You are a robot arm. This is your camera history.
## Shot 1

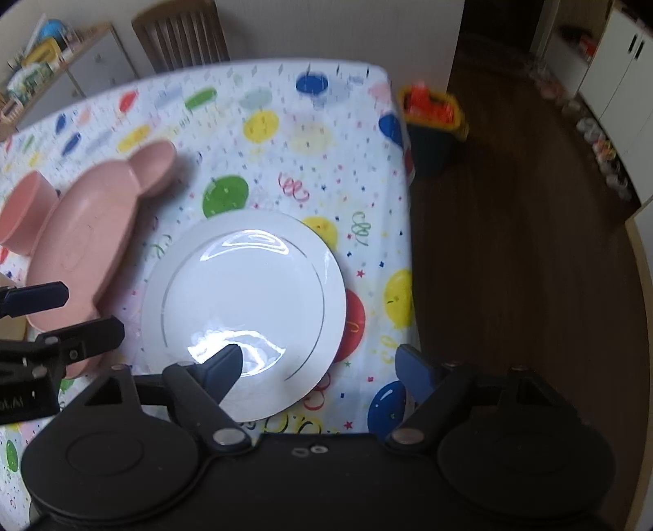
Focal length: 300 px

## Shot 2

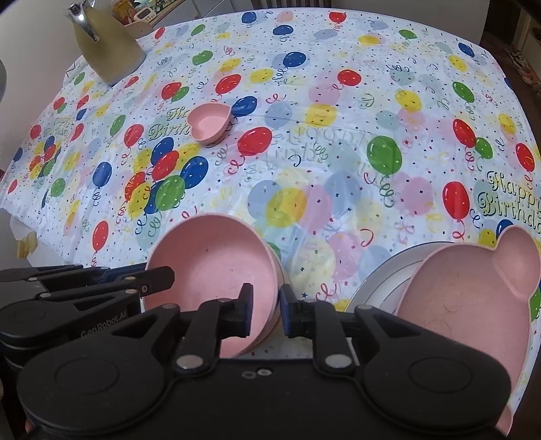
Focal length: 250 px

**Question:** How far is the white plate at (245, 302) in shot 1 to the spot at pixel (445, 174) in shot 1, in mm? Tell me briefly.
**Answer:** Just about 1162 millimeters.

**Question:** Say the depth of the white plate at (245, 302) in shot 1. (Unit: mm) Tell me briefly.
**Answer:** 215 millimeters.

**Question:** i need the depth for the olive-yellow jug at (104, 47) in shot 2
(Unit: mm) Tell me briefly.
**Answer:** Maybe 394 millimeters.

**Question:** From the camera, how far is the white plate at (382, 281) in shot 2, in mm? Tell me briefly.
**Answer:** Roughly 203 millimeters from the viewpoint.

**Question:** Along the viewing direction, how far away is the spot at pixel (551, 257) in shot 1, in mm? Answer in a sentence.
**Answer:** It's about 973 millimeters away.

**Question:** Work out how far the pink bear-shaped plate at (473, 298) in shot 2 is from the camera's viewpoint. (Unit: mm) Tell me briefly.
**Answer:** Maybe 171 millimeters.

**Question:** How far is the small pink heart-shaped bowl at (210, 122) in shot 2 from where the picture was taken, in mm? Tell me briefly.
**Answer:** Roughly 344 millimeters from the viewpoint.

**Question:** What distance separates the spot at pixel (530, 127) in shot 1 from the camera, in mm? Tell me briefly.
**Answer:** Estimated at 1254 millimeters.

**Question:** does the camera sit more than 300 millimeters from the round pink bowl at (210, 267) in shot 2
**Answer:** No

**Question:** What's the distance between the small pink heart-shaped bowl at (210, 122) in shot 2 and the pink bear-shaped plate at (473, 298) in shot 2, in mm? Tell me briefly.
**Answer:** Approximately 398 millimeters.

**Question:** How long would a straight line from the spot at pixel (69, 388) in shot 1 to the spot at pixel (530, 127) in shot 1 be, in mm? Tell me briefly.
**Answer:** Just about 2010 millimeters.

